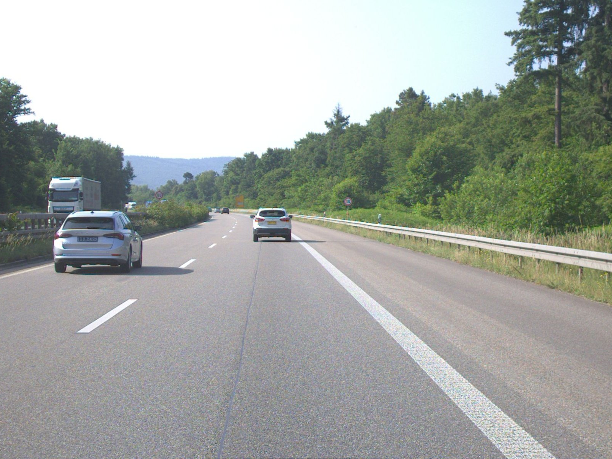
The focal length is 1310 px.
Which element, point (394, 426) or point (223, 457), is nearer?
point (223, 457)

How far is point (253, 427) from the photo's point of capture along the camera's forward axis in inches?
367

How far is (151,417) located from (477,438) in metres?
2.45

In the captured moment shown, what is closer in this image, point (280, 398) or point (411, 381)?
point (280, 398)

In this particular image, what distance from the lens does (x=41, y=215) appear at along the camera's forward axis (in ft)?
141

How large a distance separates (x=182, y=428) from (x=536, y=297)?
1520 centimetres

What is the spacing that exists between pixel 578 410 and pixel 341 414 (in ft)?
6.18

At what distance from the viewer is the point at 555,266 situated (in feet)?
92.3

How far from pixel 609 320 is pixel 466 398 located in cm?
837

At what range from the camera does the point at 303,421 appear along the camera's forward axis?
949 cm

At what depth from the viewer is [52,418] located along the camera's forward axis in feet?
31.9

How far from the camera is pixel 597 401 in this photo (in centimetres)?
1078

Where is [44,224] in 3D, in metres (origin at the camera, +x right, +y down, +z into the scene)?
(-9.00, -0.18, 44.95)

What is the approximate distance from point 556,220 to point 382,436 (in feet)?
144

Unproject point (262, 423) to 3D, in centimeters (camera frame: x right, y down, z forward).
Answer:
(-32, 139, 948)

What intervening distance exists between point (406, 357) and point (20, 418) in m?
5.24

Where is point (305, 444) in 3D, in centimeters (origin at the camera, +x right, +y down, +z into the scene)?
(0, 141, 866)

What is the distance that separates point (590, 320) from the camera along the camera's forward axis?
61.0 feet

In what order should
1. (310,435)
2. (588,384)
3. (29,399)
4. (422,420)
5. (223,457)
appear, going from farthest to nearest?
(588,384)
(29,399)
(422,420)
(310,435)
(223,457)

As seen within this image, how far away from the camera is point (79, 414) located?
9.87m

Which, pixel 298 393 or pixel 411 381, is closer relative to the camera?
pixel 298 393

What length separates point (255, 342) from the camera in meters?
15.2

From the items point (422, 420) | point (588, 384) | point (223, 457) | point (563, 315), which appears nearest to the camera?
point (223, 457)
